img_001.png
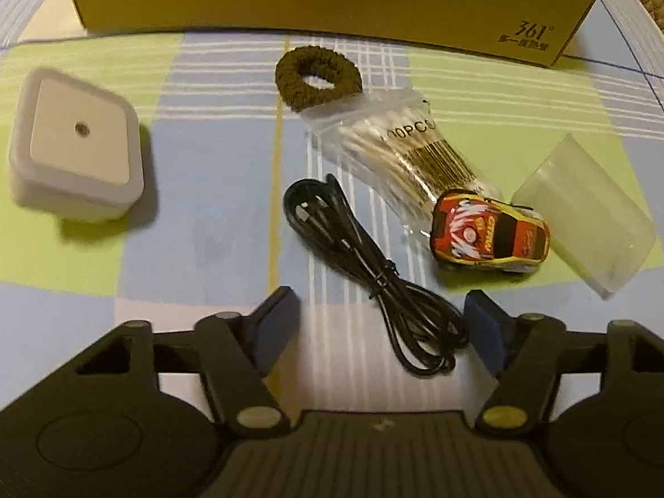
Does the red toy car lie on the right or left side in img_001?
right

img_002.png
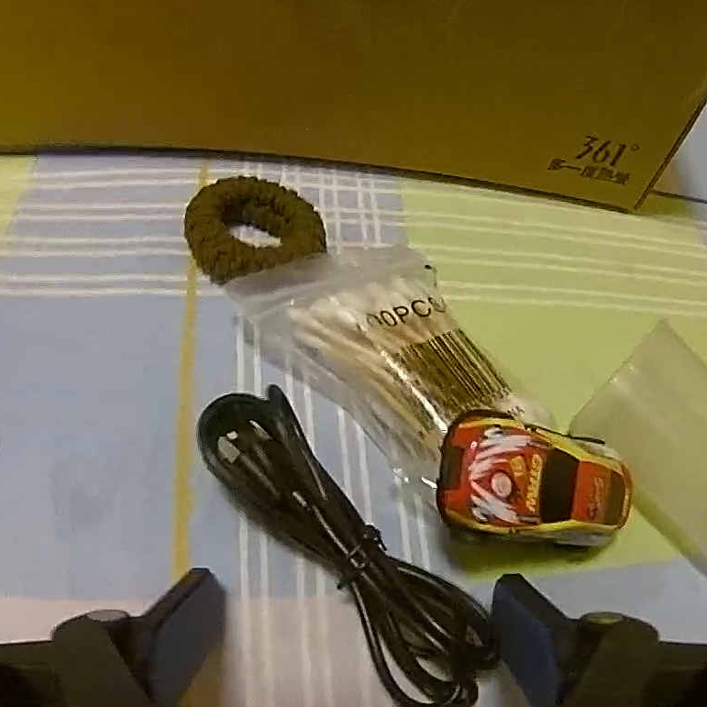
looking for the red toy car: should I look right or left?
right

